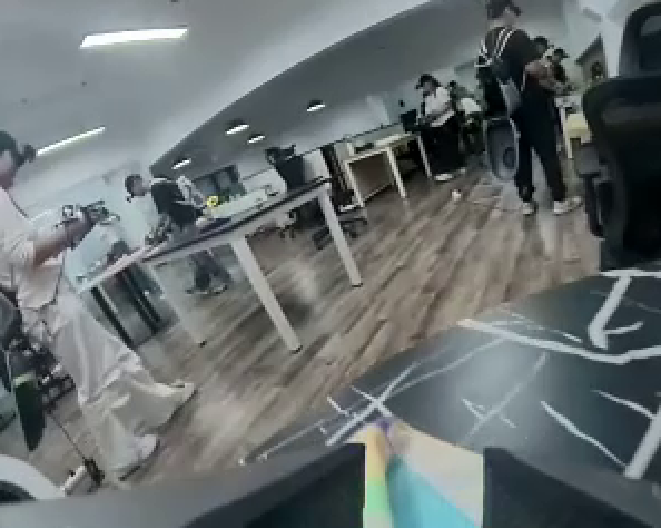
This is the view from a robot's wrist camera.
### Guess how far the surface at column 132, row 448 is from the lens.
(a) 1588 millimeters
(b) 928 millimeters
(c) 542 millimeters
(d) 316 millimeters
a

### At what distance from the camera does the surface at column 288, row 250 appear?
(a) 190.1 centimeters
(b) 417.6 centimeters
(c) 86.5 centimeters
b

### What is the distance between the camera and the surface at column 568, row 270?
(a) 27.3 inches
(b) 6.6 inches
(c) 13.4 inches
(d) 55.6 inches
d

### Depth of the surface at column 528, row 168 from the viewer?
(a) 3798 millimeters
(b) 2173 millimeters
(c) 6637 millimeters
b

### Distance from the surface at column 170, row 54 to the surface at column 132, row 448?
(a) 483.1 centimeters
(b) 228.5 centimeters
a

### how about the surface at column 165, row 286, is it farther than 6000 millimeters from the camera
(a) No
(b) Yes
a

